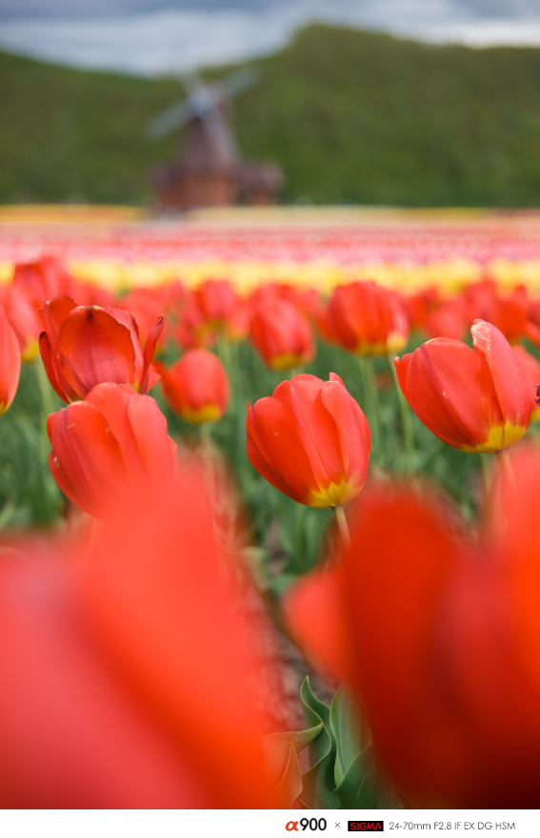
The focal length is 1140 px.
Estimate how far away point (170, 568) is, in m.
0.266
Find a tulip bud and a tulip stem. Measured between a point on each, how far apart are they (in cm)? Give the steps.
Tulip bud: at (468, 390), depth ≈ 50.6 cm
Tulip stem: at (405, 422), depth ≈ 94.0 cm
Gap in the image plane ≈ 2.8 cm
Depth gap = 94.0 - 50.6 = 43.4 cm
Total distance = √(gap in the image plane² + depth gap²) = √(2.8² + 43.4²) = 43.5 cm
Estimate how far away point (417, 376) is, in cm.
50.5
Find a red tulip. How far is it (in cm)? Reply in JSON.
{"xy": [109, 446], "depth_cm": 43.7}
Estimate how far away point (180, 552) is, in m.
0.266
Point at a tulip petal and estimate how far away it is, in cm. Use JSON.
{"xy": [408, 652], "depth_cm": 27.5}
